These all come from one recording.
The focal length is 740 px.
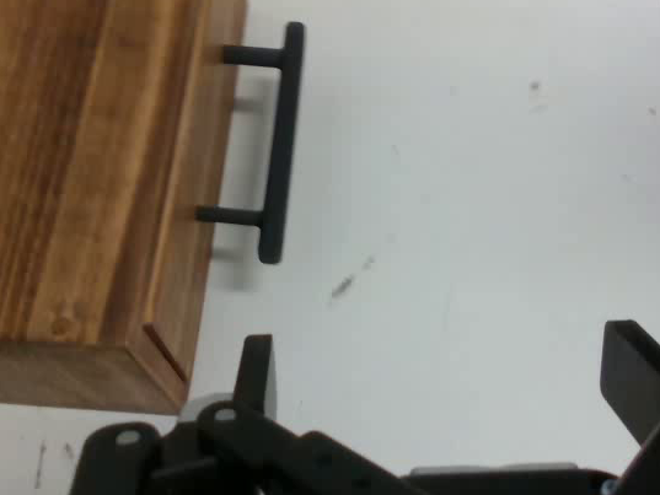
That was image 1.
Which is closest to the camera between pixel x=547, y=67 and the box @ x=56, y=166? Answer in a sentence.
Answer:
The box @ x=56, y=166 is closer.
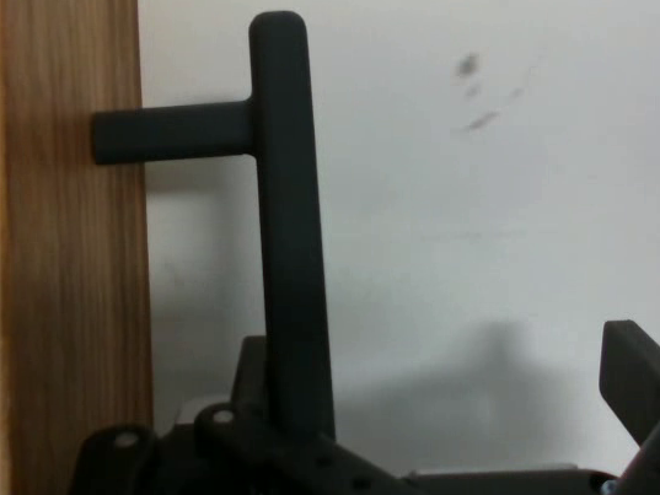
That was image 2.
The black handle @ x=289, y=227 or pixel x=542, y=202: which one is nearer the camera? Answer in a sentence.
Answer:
I'd say the black handle @ x=289, y=227.
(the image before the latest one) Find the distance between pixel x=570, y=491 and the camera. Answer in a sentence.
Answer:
I'd say 11.1 cm.
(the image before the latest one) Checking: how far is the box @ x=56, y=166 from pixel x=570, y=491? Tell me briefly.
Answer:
33.5 cm or so.
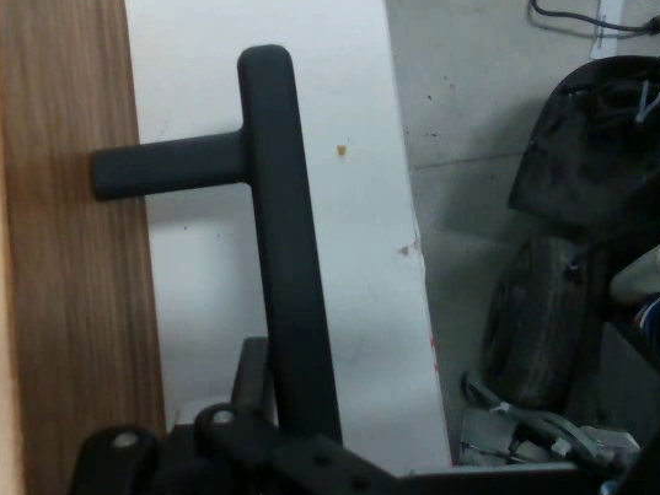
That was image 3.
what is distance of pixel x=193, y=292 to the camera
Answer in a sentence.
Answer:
I'd estimate 24.3 cm.
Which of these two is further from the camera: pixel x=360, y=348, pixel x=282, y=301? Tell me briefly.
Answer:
Pixel x=360, y=348, by depth.
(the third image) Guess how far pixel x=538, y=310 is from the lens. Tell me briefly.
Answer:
92.3 cm or so.
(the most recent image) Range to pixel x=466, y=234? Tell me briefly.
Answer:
Close to 103.3 cm.
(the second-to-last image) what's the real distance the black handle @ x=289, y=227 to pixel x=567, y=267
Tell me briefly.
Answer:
About 11.4 cm apart.
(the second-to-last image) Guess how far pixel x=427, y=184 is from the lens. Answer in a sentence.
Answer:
I'd say 24.1 cm.
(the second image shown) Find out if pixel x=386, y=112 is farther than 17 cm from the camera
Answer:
Yes
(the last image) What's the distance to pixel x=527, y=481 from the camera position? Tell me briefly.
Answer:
Maybe 11.4 cm.
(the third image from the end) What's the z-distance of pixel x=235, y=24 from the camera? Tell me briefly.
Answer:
Maybe 54.4 cm.
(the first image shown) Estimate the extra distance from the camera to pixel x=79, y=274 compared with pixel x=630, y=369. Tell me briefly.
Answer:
Roughly 19.5 cm farther from the camera.
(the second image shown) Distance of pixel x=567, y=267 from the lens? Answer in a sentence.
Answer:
It's about 23.6 cm away.
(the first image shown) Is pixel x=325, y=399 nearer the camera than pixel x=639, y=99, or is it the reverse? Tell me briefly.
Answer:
pixel x=325, y=399
